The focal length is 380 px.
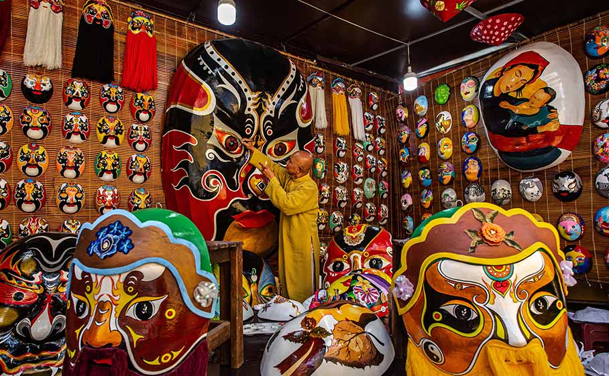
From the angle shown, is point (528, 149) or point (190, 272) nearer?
point (190, 272)

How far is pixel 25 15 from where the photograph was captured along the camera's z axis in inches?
105

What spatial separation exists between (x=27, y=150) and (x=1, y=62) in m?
0.61

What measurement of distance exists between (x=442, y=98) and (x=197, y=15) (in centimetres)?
274

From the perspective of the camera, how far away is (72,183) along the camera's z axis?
279 cm

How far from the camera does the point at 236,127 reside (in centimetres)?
315

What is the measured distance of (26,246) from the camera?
163cm

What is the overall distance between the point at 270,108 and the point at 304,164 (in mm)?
570

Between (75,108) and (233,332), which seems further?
(75,108)

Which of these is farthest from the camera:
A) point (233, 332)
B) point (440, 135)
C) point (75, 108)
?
point (440, 135)

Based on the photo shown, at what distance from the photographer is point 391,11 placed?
141 inches

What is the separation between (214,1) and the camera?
3.35m

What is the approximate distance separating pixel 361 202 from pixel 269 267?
157cm

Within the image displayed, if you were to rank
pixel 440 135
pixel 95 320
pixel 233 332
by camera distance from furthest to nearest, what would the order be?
pixel 440 135 → pixel 233 332 → pixel 95 320

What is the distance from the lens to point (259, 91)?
10.7 feet

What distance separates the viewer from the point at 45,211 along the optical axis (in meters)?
2.70

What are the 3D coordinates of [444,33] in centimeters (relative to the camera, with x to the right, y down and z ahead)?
(149, -164, 407)

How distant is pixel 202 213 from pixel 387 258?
59.7 inches

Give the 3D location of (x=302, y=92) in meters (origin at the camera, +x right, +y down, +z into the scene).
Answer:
(-0.02, -0.89, 3.55)

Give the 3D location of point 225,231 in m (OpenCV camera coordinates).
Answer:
(-0.64, 0.35, 3.08)

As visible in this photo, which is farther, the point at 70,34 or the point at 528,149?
the point at 528,149

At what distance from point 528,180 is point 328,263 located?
1999 millimetres

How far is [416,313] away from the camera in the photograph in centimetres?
160
